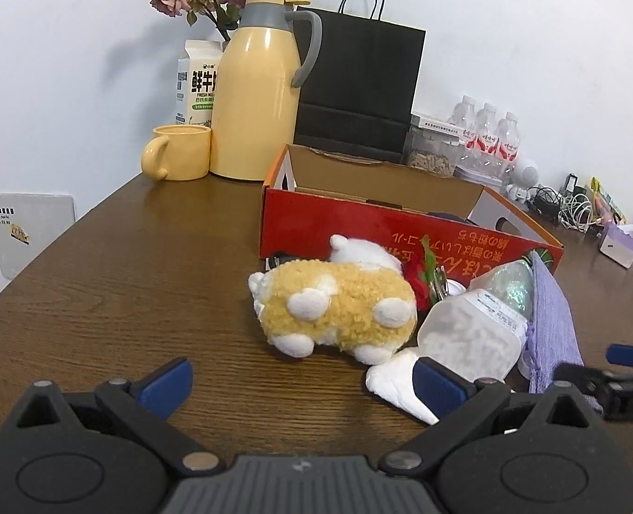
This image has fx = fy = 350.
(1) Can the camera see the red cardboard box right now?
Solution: Yes
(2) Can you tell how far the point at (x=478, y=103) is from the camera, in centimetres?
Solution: 71.6 centimeters
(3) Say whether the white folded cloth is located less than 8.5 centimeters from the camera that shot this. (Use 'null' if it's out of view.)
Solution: No
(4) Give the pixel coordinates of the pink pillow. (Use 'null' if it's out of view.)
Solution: null
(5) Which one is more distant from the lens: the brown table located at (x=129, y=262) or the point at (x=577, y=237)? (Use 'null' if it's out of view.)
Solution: The point at (x=577, y=237)
